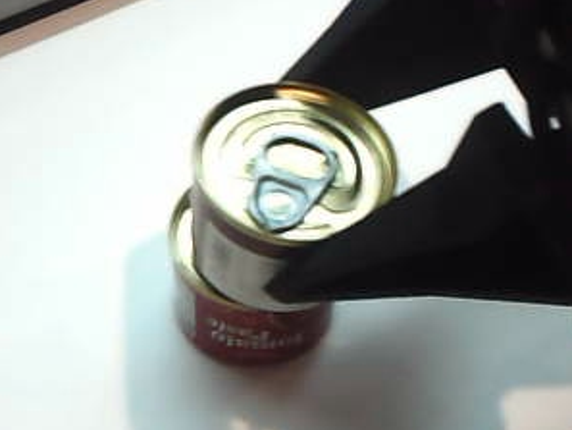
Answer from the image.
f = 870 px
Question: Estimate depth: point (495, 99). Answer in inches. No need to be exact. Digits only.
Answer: 14

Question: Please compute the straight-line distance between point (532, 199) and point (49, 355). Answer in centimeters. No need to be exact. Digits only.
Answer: 16

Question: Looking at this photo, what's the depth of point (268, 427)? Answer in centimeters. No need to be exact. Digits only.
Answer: 26

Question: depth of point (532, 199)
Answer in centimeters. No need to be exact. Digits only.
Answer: 17

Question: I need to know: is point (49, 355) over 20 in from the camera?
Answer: nope

